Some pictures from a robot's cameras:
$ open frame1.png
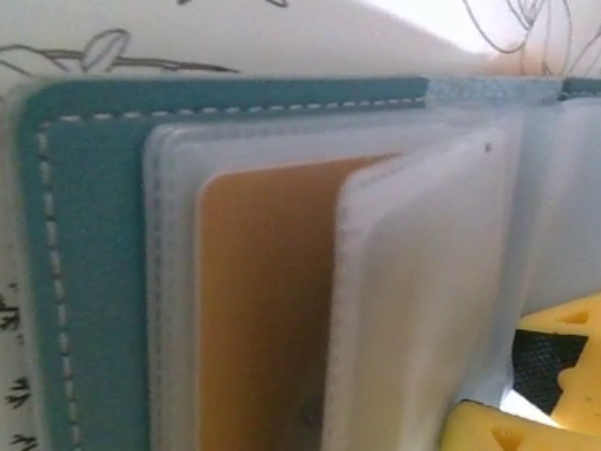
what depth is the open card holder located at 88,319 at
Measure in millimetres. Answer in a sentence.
It's 67 mm away.
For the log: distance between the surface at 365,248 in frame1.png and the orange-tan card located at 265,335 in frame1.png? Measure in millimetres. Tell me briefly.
Estimated: 18 mm.
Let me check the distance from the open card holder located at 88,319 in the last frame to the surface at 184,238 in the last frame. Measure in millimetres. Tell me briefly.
About 13 mm apart.
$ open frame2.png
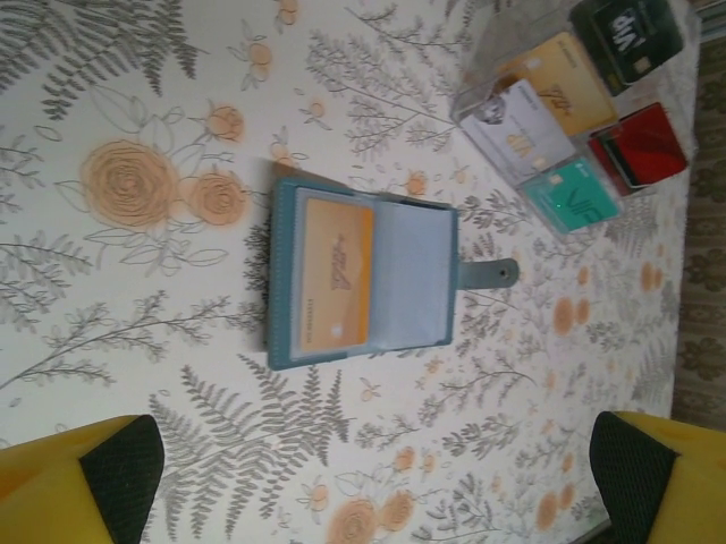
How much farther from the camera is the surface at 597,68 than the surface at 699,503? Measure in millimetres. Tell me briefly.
Something like 263 mm.
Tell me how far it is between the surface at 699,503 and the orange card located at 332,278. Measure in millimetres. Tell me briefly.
Approximately 210 mm.
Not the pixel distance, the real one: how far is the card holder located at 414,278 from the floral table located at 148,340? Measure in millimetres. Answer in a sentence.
The distance is about 168 mm.
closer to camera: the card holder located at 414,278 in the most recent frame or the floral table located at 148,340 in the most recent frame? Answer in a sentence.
The floral table is nearer.
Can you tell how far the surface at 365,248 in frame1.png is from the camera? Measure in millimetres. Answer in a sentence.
I'd say 69 mm.
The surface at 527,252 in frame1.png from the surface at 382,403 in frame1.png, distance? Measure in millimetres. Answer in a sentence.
I get 50 mm.
